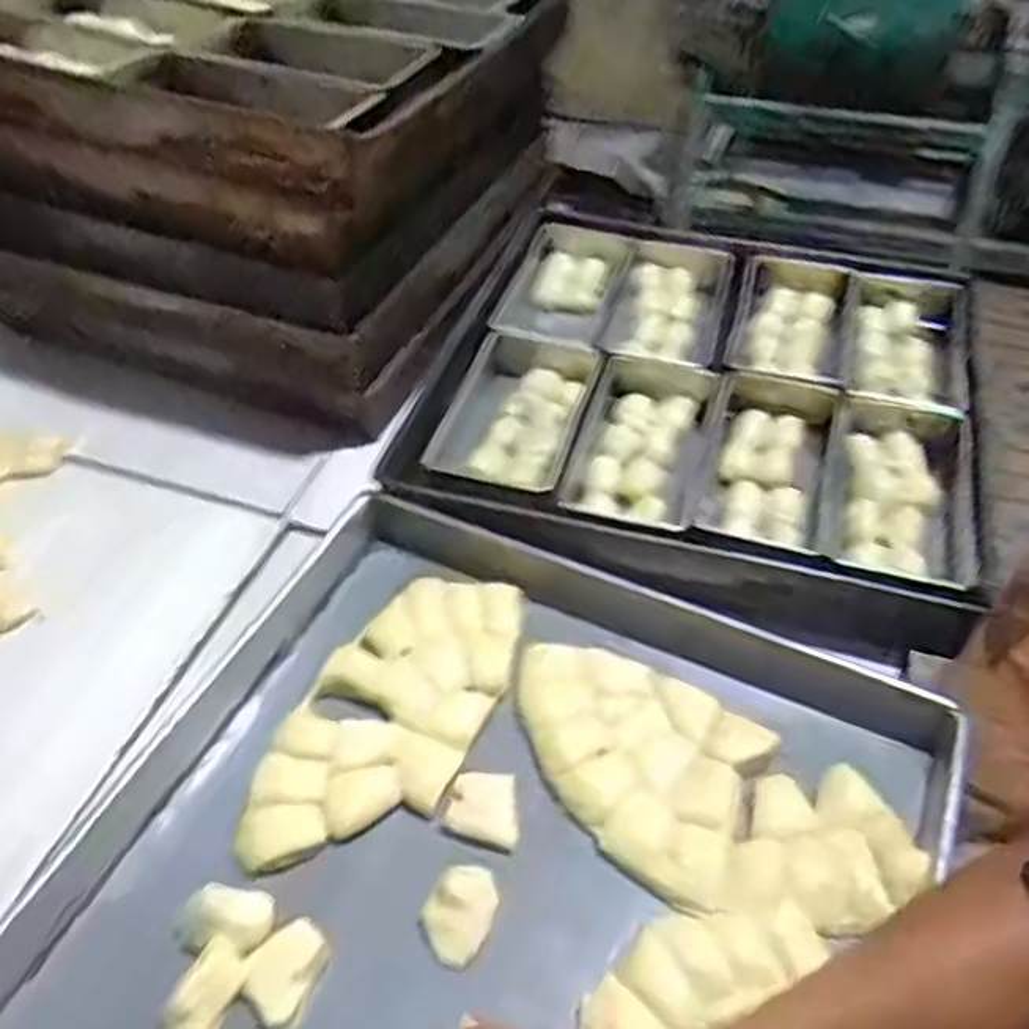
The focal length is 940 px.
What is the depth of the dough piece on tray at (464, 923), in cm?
54.3
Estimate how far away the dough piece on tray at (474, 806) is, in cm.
59.2
